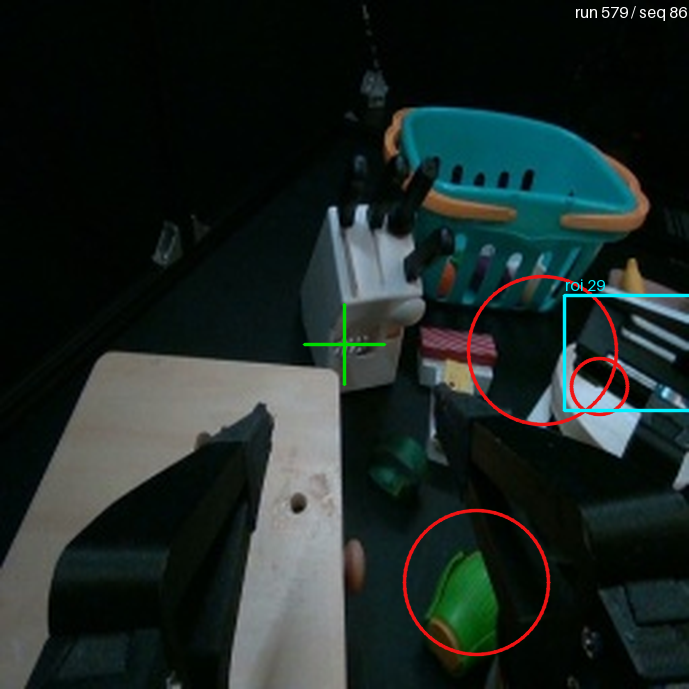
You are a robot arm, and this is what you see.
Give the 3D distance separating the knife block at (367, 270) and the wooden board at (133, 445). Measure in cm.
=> roughly 17.4 cm
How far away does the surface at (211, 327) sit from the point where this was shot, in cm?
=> Roughly 40.1 cm from the viewpoint.
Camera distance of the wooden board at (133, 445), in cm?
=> Depth: 20.7 cm.
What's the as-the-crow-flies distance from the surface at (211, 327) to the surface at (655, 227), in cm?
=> 61.7 cm
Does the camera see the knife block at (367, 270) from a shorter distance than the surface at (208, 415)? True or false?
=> false
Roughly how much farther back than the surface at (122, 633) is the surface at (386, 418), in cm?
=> 29.0 cm.
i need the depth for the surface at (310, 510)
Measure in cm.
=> 19.6 cm or so.
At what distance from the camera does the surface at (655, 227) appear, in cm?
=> Somewhere near 60.0 cm.
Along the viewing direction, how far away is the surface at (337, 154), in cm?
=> Depth: 64.4 cm.
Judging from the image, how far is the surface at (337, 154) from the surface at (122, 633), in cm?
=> 63.0 cm or so.
